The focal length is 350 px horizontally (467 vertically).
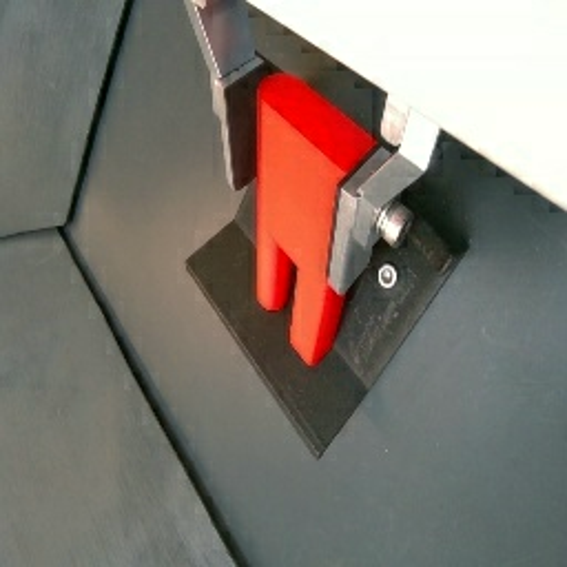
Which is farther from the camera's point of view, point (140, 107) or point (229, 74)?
point (140, 107)

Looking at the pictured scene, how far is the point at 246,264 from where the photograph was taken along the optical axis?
220mm

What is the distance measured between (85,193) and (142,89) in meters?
0.109

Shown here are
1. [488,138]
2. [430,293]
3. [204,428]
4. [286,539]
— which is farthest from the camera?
[204,428]

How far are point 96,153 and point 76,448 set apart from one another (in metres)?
0.197

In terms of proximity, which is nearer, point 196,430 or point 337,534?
point 337,534

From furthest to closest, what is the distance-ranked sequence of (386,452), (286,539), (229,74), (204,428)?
(204,428) > (286,539) > (386,452) > (229,74)

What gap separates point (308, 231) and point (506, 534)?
15.0 cm

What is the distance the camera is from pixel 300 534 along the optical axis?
233mm

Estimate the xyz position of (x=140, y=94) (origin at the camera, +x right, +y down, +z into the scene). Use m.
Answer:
(-0.113, -0.118, 0.284)

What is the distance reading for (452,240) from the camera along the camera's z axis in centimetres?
17.1

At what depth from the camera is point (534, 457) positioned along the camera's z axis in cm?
16.0

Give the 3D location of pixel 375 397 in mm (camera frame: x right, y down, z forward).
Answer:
(57, 49, 198)

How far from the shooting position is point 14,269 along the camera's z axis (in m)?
0.344

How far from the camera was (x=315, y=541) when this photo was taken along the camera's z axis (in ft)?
0.743

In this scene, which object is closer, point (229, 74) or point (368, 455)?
point (229, 74)

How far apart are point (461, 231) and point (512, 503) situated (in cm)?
10.2

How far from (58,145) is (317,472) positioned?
0.312m

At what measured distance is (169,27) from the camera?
26.2cm

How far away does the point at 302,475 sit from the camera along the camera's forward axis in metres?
0.228

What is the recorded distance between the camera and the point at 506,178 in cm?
15.8

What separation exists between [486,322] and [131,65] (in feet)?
0.969

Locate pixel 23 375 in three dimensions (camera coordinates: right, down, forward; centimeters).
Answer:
(-22.5, 6.1, 30.3)
